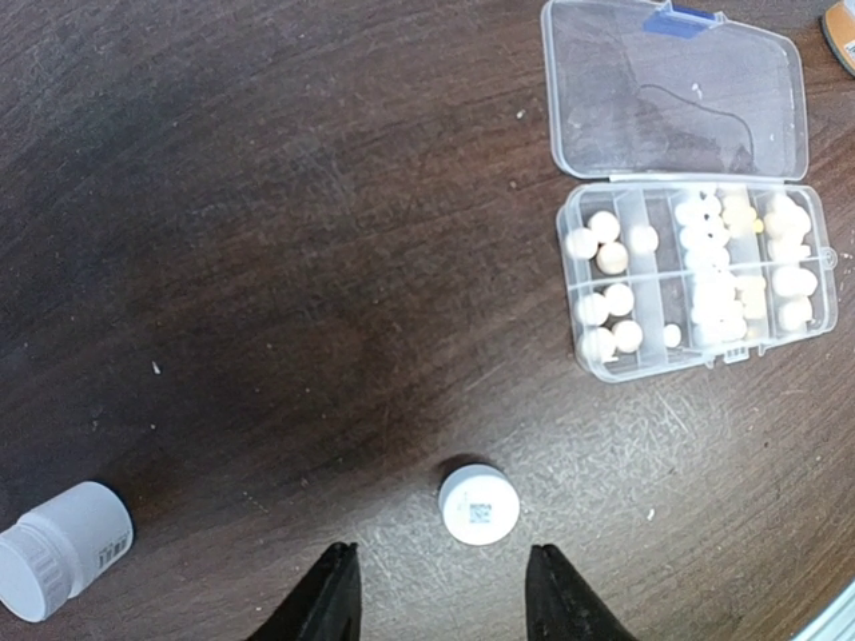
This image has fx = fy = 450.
If this photo were flipped top-to-bottom, on which side of centre would the small white bottle at (78, 530) be: left or right?
Left
To move the view from the small white bottle at (78, 530) over to the white cap at (478, 501), should the frame pan right or left?
Right
